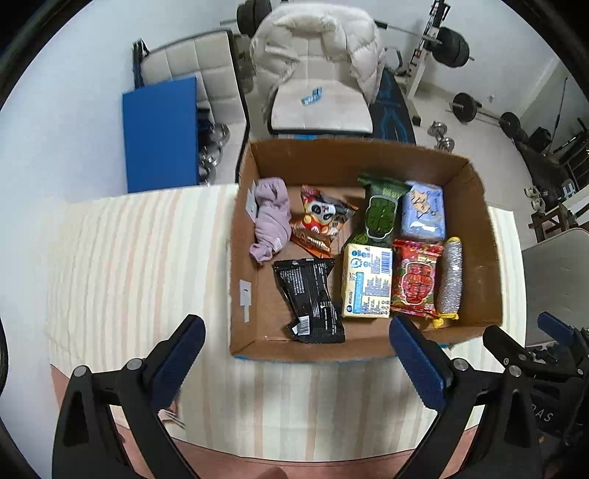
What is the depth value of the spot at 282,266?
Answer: 314 mm
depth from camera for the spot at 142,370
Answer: 62 mm
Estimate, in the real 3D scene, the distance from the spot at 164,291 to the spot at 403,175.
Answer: 436 mm
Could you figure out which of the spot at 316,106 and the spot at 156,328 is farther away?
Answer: The spot at 316,106
